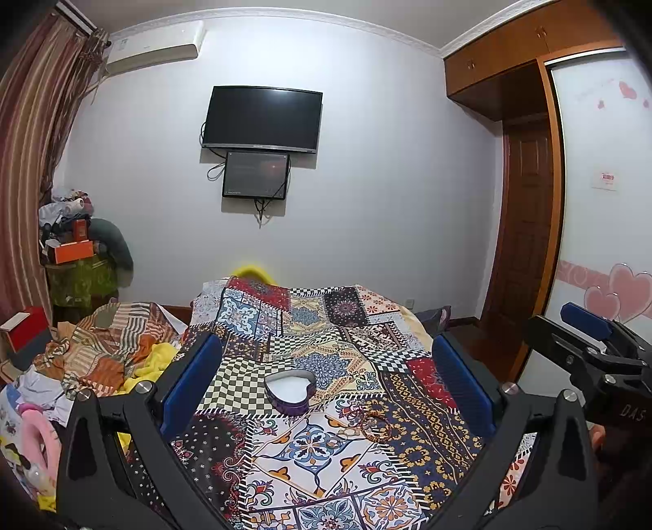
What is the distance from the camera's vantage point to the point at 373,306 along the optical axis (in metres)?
0.958

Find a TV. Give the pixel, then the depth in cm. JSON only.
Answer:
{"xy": [262, 119], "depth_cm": 134.1}

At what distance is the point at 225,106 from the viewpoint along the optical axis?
1262mm

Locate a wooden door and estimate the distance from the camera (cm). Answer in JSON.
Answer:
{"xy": [526, 245], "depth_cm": 158.4}

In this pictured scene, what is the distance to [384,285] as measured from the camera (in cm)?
186.3

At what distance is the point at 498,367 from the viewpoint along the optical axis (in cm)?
147.3

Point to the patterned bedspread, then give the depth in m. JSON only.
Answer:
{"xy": [326, 461], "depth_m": 0.254}

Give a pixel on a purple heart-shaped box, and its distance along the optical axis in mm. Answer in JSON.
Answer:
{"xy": [290, 390], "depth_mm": 422}

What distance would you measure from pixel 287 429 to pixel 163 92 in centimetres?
202.2

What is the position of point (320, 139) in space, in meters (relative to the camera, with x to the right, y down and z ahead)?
(-0.043, -0.815, 1.518)

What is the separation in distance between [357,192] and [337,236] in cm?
33.0

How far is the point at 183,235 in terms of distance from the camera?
4.786 feet

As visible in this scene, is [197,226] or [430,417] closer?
[430,417]

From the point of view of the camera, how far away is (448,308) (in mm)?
1741

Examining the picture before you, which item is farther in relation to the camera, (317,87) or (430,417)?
(317,87)

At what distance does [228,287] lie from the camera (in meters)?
0.836

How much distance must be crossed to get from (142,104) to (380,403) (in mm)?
2125

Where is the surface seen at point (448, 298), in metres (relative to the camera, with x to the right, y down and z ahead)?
(1.089, 0.319, 2.048)

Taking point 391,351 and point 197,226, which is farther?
point 197,226

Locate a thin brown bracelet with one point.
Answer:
(377,426)

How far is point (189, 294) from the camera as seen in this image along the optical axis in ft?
5.084

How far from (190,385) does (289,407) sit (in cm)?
36.4
